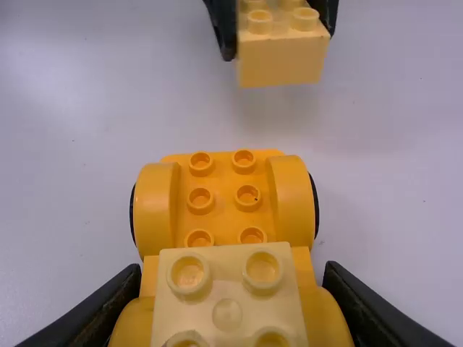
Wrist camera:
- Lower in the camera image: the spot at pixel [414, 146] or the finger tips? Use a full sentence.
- The finger tips are lower in the camera image.
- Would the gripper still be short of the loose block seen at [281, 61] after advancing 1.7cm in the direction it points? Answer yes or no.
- yes
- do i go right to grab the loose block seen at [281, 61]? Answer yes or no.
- yes
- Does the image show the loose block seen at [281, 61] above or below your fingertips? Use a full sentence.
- In the image, the loose block seen at [281, 61] is above the fingertips.
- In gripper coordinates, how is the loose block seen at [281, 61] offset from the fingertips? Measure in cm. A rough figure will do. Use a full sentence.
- In the gripper's own frame, the offset from the fingertips to the loose block seen at [281, 61] is 2cm to the right, 7cm up and 4cm forward.
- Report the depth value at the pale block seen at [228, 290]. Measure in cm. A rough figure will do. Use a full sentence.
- As far as I can tell, the pale block seen at [228, 290] is 6cm from the camera.
